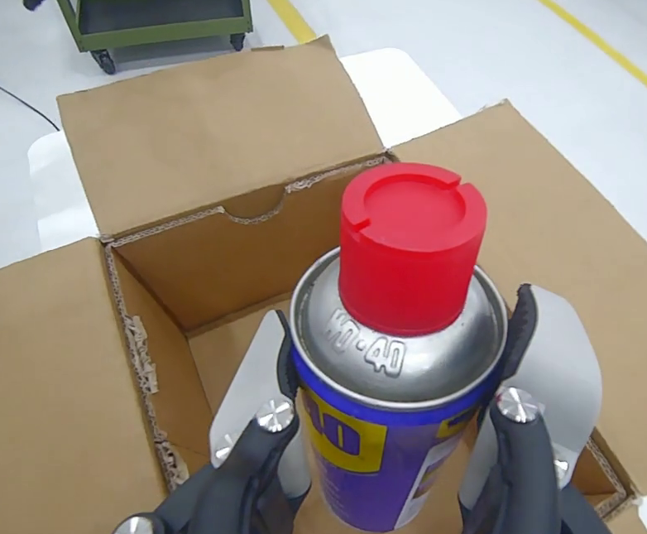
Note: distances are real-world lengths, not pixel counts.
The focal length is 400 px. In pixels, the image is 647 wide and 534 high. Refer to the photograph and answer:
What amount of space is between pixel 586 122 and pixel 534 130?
1694 mm

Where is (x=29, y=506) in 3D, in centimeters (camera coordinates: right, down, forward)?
(-15.3, 12.2, 20.2)

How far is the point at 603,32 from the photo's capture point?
2.05 meters

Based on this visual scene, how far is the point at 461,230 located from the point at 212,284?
0.33 metres

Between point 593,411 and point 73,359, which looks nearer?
point 593,411

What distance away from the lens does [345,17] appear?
2008mm

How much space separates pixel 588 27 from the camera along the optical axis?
81.15 inches

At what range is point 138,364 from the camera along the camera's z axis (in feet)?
0.83

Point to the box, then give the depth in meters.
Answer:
[29,391], 0.236 meters

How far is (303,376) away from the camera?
10.2 centimetres

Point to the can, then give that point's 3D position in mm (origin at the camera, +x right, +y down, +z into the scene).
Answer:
[394, 357], at (16, 22, 92)

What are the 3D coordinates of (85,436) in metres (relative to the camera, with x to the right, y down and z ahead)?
(-0.131, 0.093, 0.221)

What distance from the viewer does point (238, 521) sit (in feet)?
0.22

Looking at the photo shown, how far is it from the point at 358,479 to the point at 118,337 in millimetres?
191

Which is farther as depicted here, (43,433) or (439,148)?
(439,148)

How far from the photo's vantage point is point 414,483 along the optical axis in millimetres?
120

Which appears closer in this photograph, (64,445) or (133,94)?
(64,445)

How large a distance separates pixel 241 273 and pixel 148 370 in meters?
0.15

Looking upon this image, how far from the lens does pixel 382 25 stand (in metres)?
1.98
